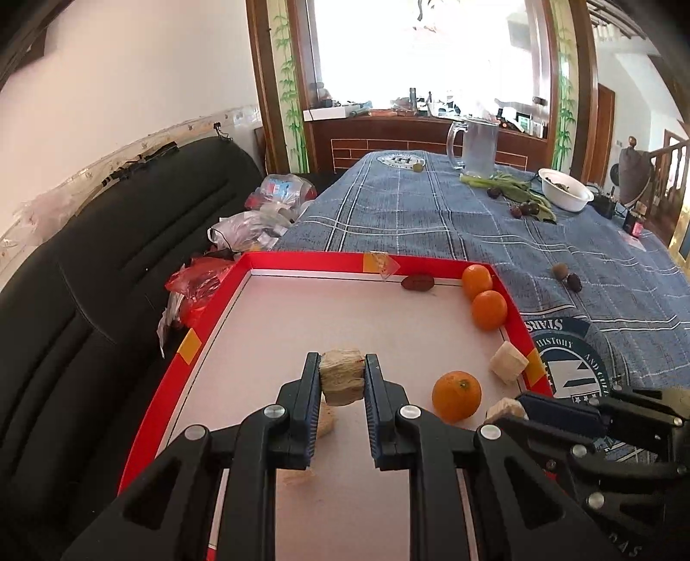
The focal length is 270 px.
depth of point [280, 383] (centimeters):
17.9
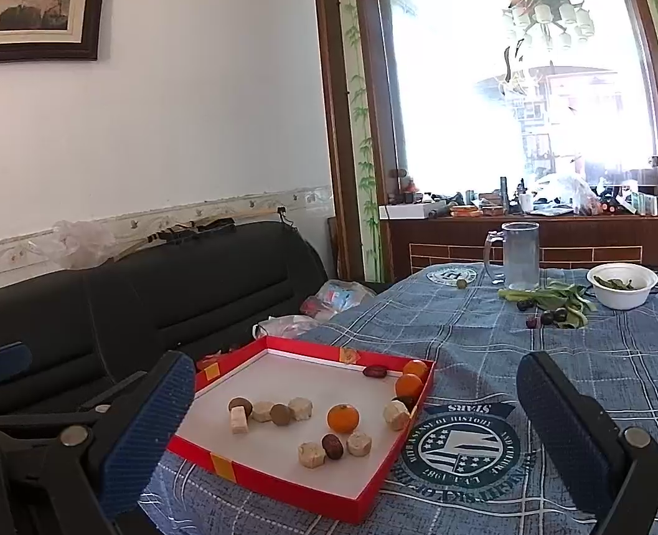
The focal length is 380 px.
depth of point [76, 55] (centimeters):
95.9
